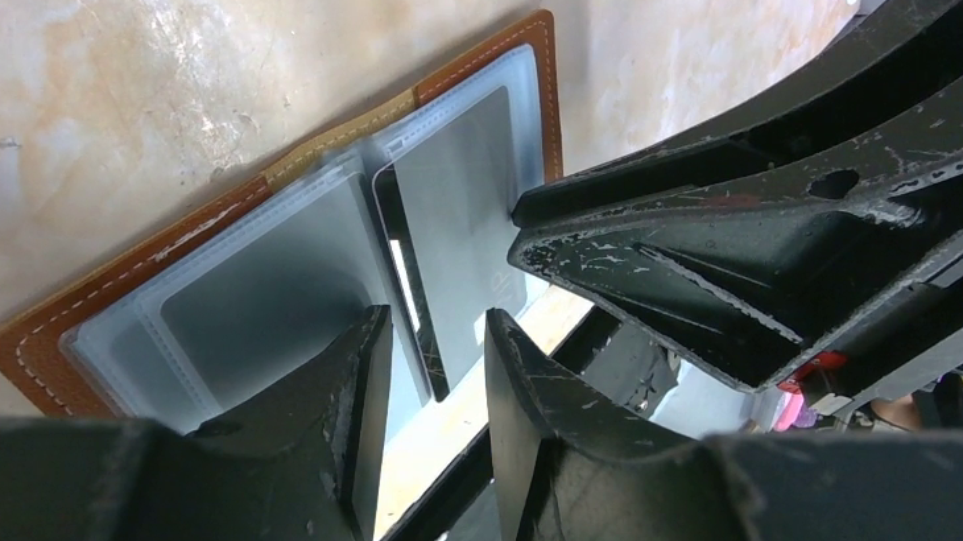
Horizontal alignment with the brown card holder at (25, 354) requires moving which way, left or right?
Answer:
left
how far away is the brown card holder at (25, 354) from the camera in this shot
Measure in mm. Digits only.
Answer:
99
